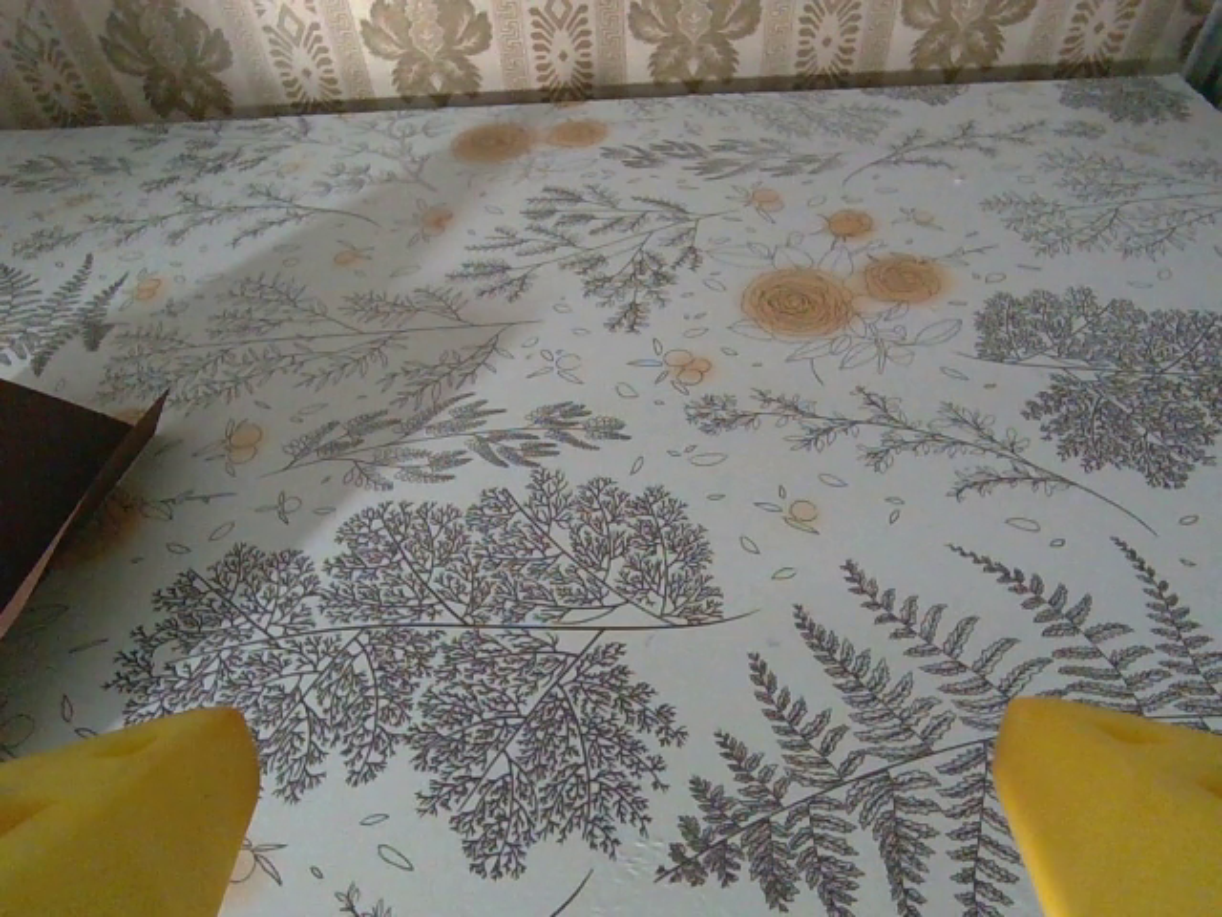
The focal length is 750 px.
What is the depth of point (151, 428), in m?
0.231
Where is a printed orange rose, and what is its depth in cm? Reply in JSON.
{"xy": [791, 304], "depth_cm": 26.8}
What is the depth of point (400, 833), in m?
0.159
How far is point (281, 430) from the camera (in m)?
0.240
